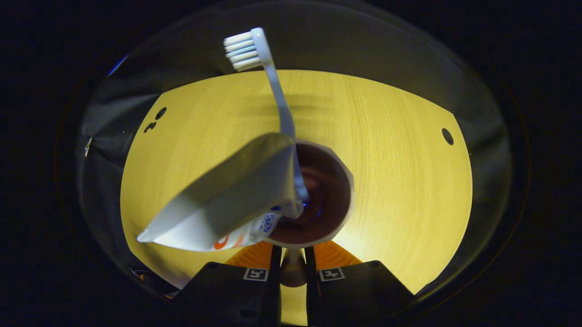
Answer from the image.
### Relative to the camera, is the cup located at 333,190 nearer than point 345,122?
Yes

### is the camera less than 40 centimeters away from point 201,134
Yes

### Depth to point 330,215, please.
11 centimeters

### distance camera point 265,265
7 centimeters

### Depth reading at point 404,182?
20 centimeters

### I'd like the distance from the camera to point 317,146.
11 centimeters

